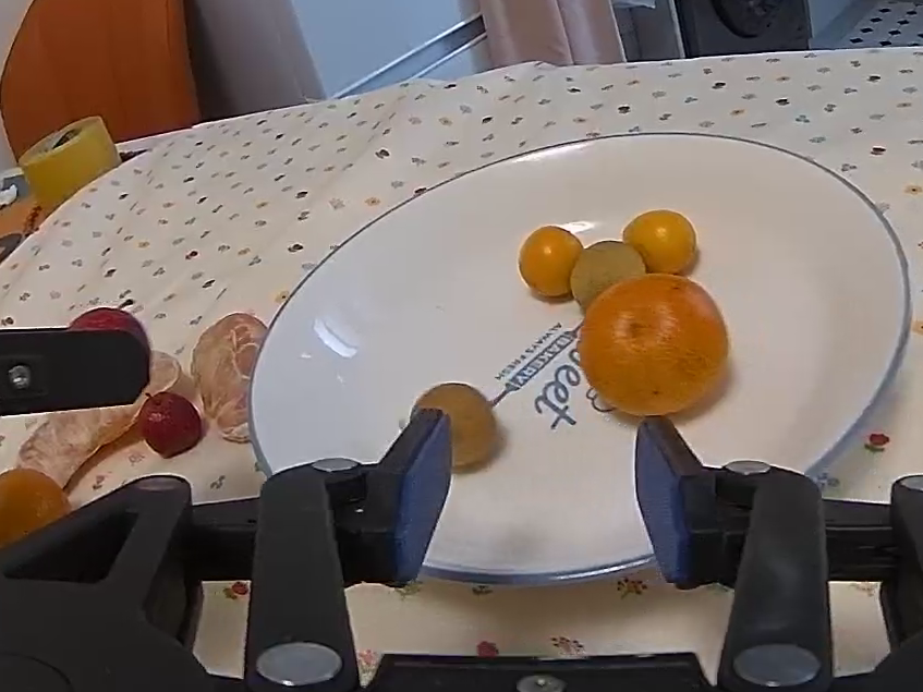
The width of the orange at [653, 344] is 43 mm.
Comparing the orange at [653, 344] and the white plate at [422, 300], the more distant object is the white plate.
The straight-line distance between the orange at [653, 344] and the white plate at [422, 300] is 115 mm.
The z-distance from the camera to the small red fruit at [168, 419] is 281 mm.
